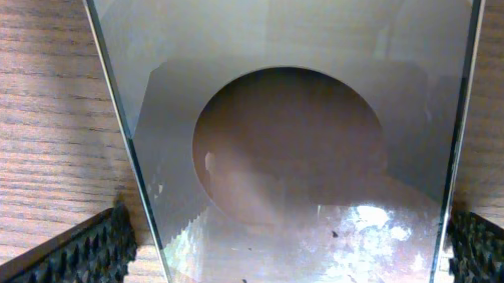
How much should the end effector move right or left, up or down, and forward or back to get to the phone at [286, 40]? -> Left: 0.1 inches; up: 2.2 inches; back: 0.1 inches
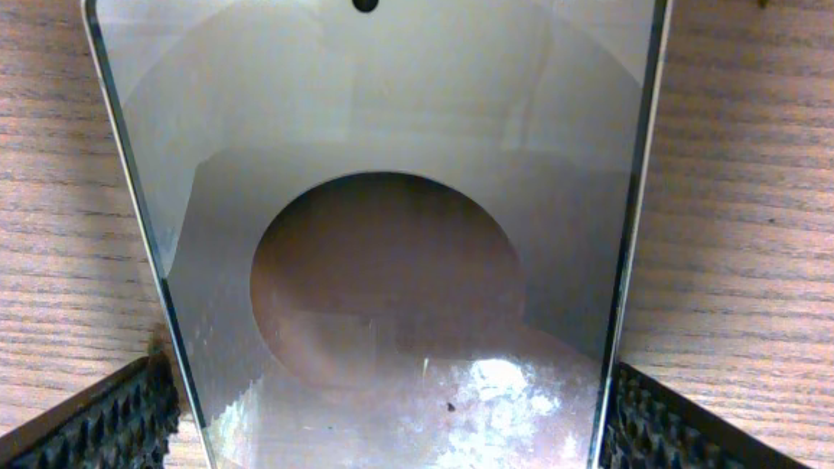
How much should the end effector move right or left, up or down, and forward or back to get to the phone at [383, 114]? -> Left: 0.0 inches; up: 2.2 inches; back: 0.0 inches
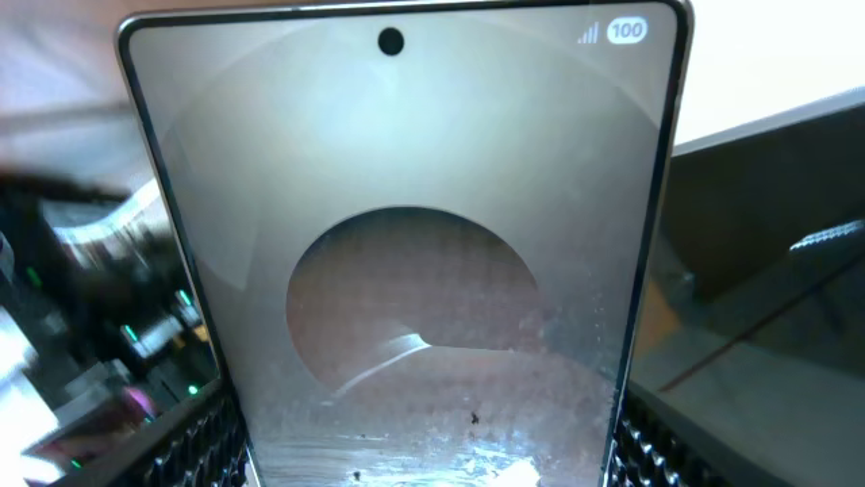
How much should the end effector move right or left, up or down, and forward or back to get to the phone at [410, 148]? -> Left: 0.1 inches; up: 2.2 inches; back: 0.1 inches
